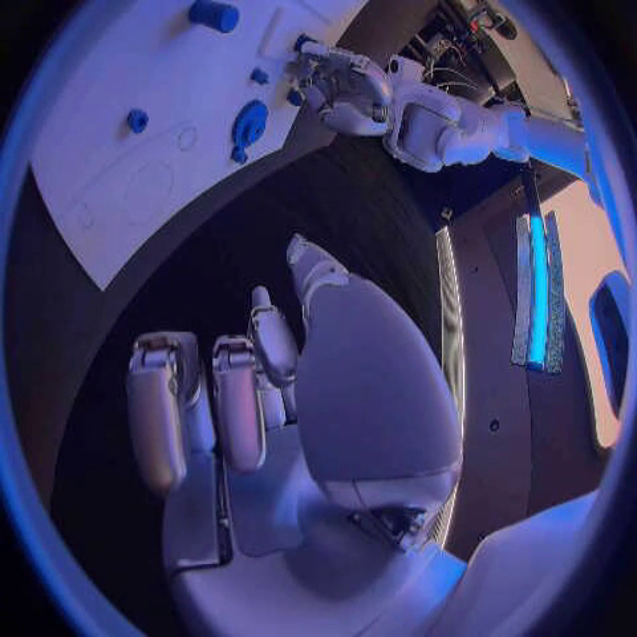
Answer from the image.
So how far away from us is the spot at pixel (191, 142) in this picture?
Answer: 13.2 cm
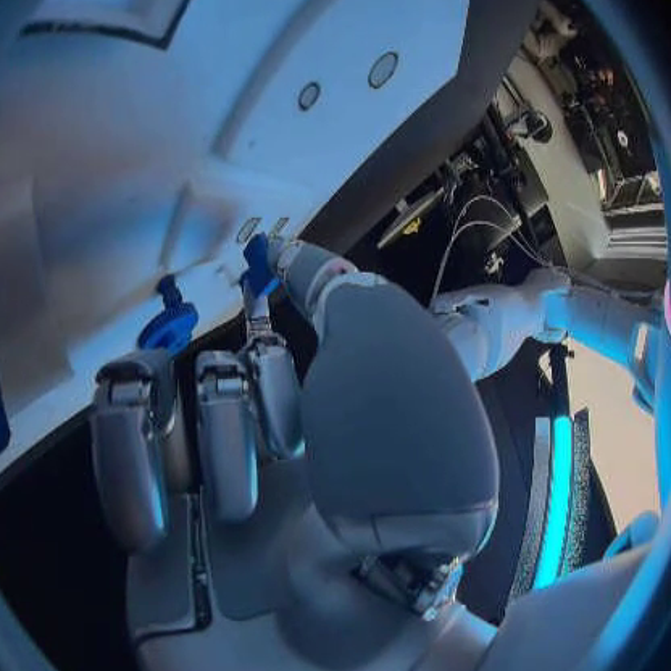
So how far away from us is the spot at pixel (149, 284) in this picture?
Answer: 10.5 cm
